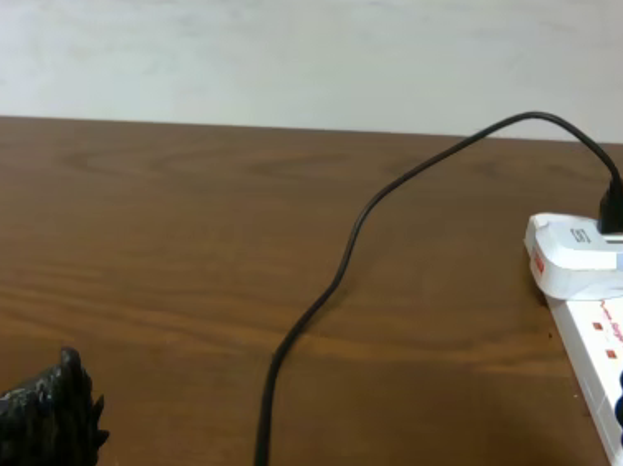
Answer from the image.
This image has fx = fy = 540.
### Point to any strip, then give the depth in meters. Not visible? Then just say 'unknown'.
[597, 298], 0.33 metres

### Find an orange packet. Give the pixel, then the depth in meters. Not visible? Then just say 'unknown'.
unknown

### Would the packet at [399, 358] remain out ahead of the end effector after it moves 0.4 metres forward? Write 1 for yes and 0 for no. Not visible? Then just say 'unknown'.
unknown

